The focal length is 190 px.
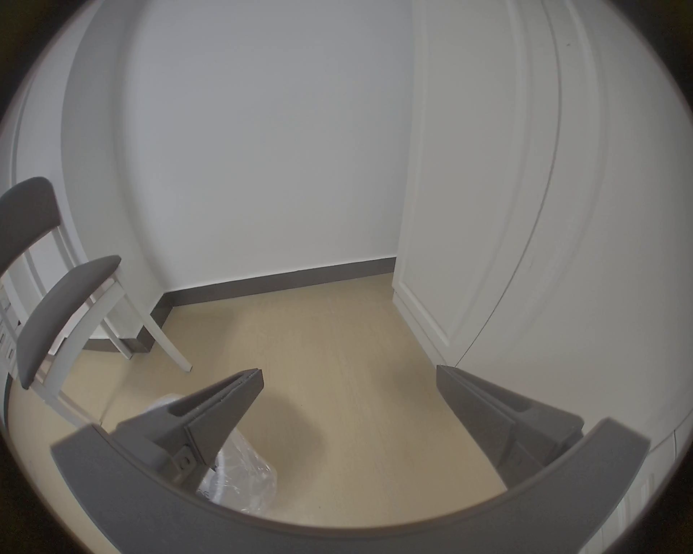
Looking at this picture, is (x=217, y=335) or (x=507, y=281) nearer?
(x=507, y=281)

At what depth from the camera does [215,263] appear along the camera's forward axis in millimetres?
696

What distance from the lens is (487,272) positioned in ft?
1.00

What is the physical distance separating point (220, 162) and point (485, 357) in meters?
0.94

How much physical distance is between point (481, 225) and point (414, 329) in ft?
1.46

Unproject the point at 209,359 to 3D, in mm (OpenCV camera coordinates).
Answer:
(-485, 289, 535)

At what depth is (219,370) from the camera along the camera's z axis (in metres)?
0.51

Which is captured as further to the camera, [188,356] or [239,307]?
[239,307]

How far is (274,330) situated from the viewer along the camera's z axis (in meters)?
0.67

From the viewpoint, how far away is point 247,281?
0.78m

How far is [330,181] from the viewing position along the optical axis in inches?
25.74

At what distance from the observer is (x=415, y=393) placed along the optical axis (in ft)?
1.55

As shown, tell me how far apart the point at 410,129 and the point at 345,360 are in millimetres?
891

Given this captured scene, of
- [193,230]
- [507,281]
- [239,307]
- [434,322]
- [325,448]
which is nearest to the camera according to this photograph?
[507,281]

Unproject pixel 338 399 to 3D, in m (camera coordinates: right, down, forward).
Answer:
(-0.024, 0.340, 0.466)

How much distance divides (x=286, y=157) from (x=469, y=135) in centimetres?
55.4

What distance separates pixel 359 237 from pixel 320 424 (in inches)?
27.84

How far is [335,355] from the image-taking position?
58.8cm

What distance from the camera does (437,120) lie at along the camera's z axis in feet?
1.06

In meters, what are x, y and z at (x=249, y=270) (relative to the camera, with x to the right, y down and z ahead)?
(-0.426, -0.032, 0.765)

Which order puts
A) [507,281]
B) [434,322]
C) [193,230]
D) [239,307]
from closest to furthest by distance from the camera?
1. [507,281]
2. [434,322]
3. [193,230]
4. [239,307]

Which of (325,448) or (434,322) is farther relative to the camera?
(434,322)

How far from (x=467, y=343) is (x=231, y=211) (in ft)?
2.79
